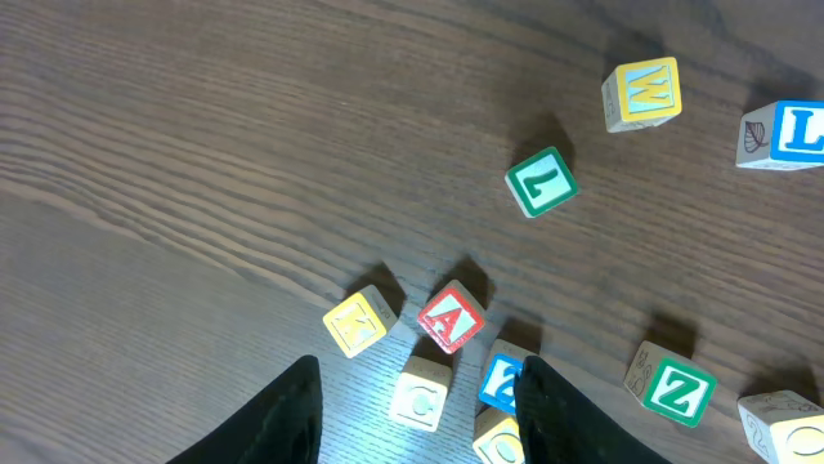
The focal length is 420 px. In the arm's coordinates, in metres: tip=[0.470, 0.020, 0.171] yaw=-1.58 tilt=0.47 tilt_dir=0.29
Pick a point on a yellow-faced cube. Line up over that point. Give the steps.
Yellow-faced cube: at (362, 317)
Where the gripper would land: (451, 291)
Offset right in the picture ~ -0.053 m
Offset up in the picture ~ -0.017 m
Picture right, in the arm's axes = (cos(yaw), sin(yaw)) = (cos(-1.58), sin(-1.58)) = (-0.009, -1.000)
Picture up, in the arm's axes = (-sin(yaw), cos(yaw)) = (1.000, -0.009)
Move = offset right * picture right + offset up * picture up = -0.053 * (-0.009, -1.000) + (-0.017) * (1.000, -0.009) = (-0.017, 0.053) m
Target = tip + move = (0.470, 0.020) + (-0.017, 0.053) = (0.453, 0.073) m
Length of the move = sqrt((-0.017)**2 + 0.053**2) = 0.056 m
Lined up before moving (within 0.02 m)? 0.056 >= 0.02, so no
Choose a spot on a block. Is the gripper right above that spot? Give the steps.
Block: at (671, 386)
Where the gripper would land: (451, 291)
Offset right in the picture ~ 0.117 m
Offset up in the picture ~ -0.047 m
Picture right, in the arm's axes = (cos(yaw), sin(yaw)) = (cos(-1.58), sin(-1.58)) = (-0.009, -1.000)
Picture up, in the arm's axes = (-sin(yaw), cos(yaw)) = (1.000, -0.009)
Move = offset right * picture right + offset up * picture up = 0.117 * (-0.009, -1.000) + (-0.047) * (1.000, -0.009) = (-0.048, -0.117) m
Target = tip + move = (0.470, 0.020) + (-0.048, -0.117) = (0.422, -0.097) m
Length of the move = sqrt((-0.048)**2 + (-0.117)**2) = 0.126 m
Lined up (within 0.02 m)? 0.126 >= 0.02, so no
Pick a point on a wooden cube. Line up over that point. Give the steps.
Wooden cube: at (421, 387)
Where the gripper would land: (451, 291)
Offset right in the picture ~ -0.017 m
Offset up in the picture ~ -0.056 m
Picture right, in the arm's axes = (cos(yaw), sin(yaw)) = (cos(-1.58), sin(-1.58)) = (-0.009, -1.000)
Picture up, in the arm's axes = (-sin(yaw), cos(yaw)) = (1.000, -0.009)
Move = offset right * picture right + offset up * picture up = -0.017 * (-0.009, -1.000) + (-0.056) * (1.000, -0.009) = (-0.056, 0.018) m
Target = tip + move = (0.470, 0.020) + (-0.056, 0.018) = (0.414, 0.038) m
Length of the move = sqrt((-0.056)**2 + 0.018**2) = 0.059 m
Lined up before moving (within 0.02 m)? 0.059 >= 0.02, so no
